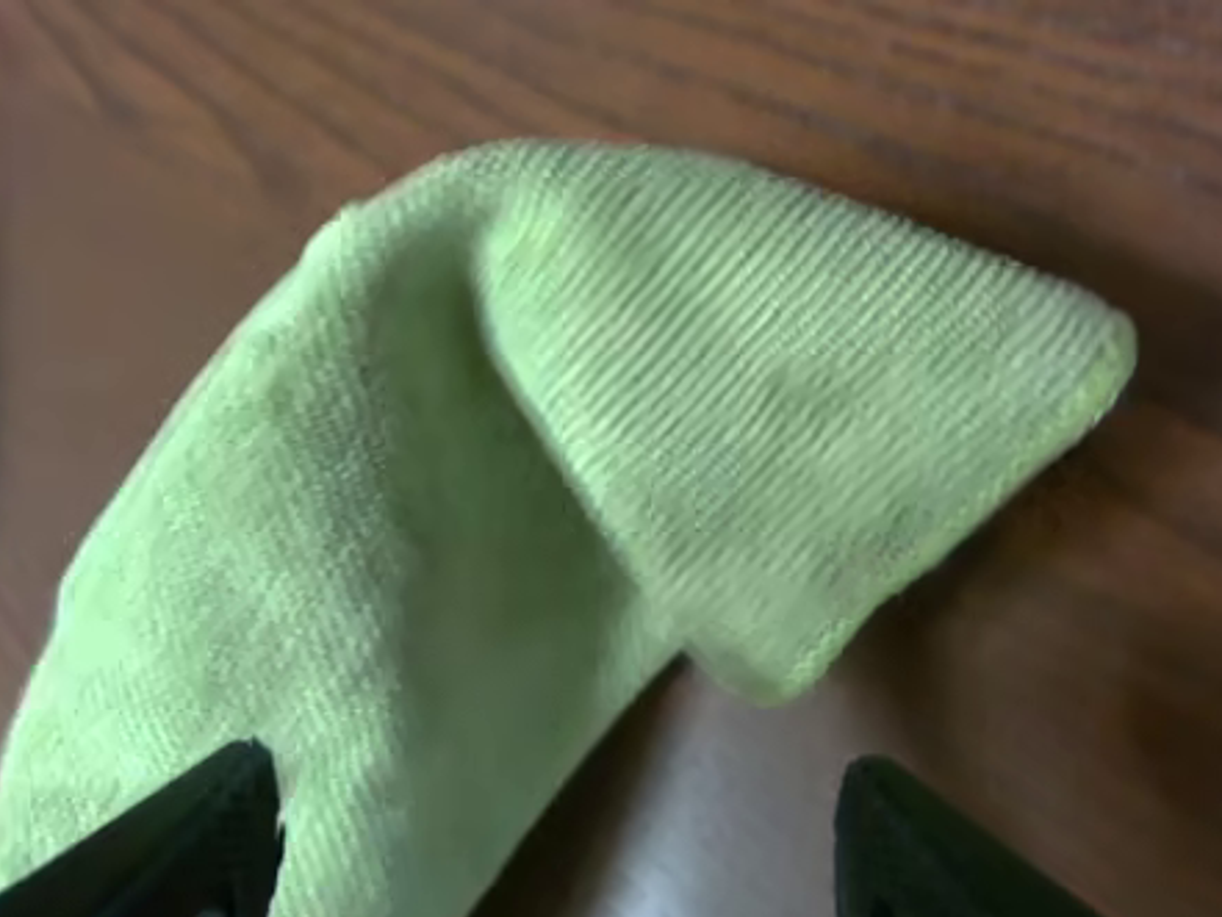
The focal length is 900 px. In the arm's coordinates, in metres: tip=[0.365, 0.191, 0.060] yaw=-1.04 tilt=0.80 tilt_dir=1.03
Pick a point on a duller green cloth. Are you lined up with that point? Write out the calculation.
Duller green cloth: at (627, 400)
Spot straight below the gripper: (736, 788)
Error right in the picture ≈ 0.004 m
Error up in the picture ≈ 0.052 m
Picture right, in the arm's axes = (cos(yaw), sin(yaw)) = (cos(-1.04), sin(-1.04)) = (0.506, -0.862)
Picture up, in the arm's axes = (-sin(yaw), cos(yaw)) = (0.862, 0.506)
Move = error right × picture right + error up × picture up = 0.004 × (0.506, -0.862) + 0.052 × (0.862, 0.506) = (0.047, 0.023) m
Goal = tip + move = (0.365, 0.191) + (0.047, 0.023) = (0.412, 0.214) m
Distance to move = √(0.047² + 0.023²) = 0.052 m
Lined up (within 0.02 m)? 0.052 ≥ 0.02, so no
